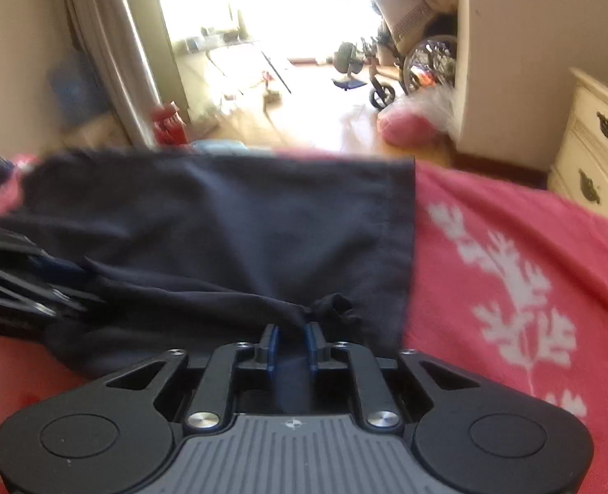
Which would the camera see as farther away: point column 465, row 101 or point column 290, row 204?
Point column 465, row 101.
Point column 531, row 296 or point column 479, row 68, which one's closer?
Point column 531, row 296.
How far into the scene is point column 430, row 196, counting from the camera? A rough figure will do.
9 inches.
